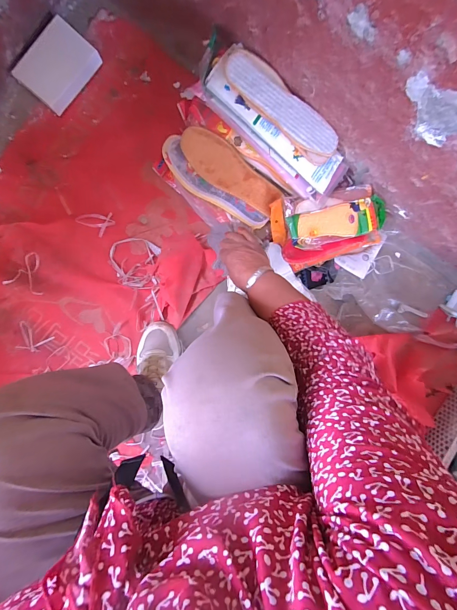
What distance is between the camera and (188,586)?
0.515ft

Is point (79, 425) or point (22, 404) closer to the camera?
point (22, 404)

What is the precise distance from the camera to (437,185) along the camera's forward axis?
0.515 meters

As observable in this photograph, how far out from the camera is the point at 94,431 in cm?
36.4

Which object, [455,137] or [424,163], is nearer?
[455,137]

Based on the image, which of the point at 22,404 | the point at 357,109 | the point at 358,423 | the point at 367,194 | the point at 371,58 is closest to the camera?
the point at 358,423

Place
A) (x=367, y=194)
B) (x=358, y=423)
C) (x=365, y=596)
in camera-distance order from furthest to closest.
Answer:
(x=367, y=194) → (x=358, y=423) → (x=365, y=596)

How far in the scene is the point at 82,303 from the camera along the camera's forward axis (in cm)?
68.2

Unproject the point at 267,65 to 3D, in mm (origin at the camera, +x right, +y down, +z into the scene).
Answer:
(67, -411, 507)

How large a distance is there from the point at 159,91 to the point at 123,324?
527mm

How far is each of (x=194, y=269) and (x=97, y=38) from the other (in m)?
0.541

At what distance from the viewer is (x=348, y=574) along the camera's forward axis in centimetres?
13.8

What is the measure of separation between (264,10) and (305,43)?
74 mm

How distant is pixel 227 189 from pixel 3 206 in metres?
0.495

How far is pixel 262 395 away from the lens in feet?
0.745

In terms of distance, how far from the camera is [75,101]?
2.122 ft

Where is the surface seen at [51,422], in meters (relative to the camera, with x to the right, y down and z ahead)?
(-0.186, 0.123, 0.310)

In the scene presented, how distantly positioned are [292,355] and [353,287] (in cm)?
41.3

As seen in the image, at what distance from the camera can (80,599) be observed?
16.0 centimetres

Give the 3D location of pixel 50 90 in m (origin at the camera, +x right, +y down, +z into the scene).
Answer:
(-0.375, -0.450, 0.621)

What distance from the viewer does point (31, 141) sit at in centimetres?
64.8

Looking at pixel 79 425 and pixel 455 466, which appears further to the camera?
pixel 455 466

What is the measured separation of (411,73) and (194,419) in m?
0.489
